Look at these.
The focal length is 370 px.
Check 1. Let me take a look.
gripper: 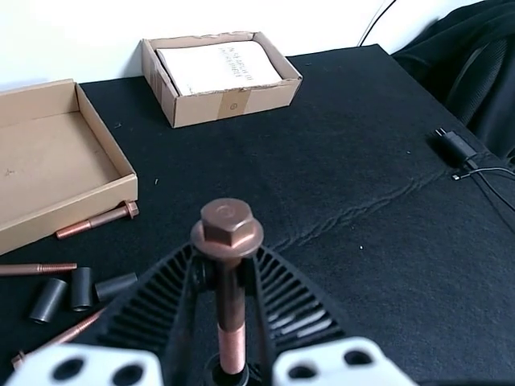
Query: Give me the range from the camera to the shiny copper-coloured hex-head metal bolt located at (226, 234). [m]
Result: 0.108
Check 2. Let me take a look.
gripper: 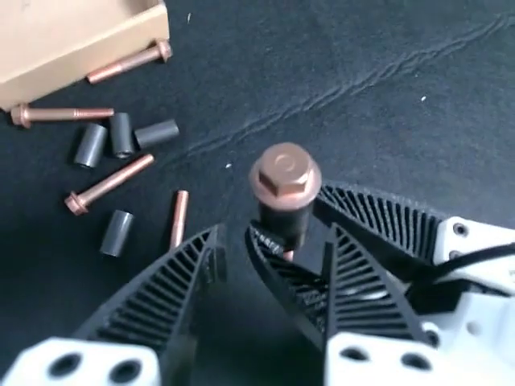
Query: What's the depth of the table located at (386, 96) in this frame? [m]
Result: 0.348
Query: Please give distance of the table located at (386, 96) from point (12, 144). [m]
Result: 0.327
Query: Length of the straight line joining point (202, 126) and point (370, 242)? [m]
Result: 0.200
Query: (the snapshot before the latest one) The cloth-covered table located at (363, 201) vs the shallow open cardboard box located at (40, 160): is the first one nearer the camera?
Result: No.
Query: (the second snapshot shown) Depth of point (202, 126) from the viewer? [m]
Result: 0.318
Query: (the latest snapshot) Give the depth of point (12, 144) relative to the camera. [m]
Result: 0.291
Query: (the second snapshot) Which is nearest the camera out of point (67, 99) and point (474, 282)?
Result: point (474, 282)
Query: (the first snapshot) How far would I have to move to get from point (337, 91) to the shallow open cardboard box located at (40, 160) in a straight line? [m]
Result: 0.393
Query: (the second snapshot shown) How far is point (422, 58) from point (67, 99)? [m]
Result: 0.323
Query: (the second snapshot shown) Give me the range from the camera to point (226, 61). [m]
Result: 0.332
